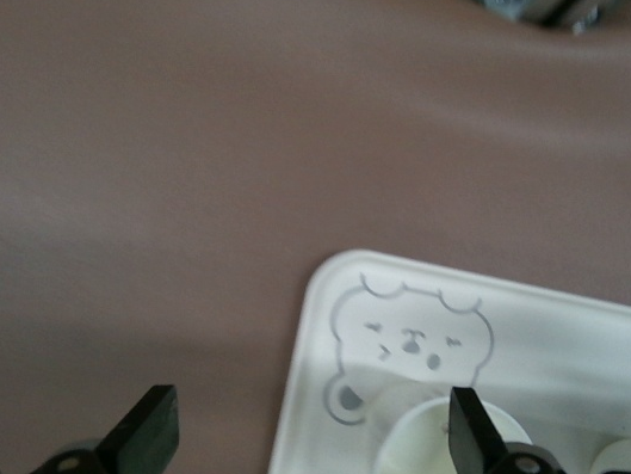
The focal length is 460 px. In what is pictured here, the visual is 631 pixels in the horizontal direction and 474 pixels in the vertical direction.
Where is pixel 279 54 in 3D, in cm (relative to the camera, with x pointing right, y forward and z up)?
(-2.3, 29.9, 11.8)

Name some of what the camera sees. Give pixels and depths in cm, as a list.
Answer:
- cup (422, 466): 19.9 cm

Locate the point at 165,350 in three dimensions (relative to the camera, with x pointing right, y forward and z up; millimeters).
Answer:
(-88, 276, -67)

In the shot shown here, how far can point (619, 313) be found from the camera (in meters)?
0.288

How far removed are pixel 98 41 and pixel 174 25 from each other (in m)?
0.047

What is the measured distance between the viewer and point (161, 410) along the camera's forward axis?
14.1 cm

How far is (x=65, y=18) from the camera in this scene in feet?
0.967

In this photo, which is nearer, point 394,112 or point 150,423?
point 150,423

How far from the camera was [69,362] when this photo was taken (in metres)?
0.273

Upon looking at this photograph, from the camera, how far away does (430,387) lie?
0.278 meters

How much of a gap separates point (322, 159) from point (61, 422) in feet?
0.708

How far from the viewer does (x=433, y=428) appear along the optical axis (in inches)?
7.95

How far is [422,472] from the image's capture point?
0.650 feet

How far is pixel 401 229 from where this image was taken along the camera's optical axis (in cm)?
29.1

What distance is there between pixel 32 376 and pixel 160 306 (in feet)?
0.262

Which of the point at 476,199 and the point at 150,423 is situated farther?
the point at 476,199

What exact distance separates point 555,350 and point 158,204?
264 mm
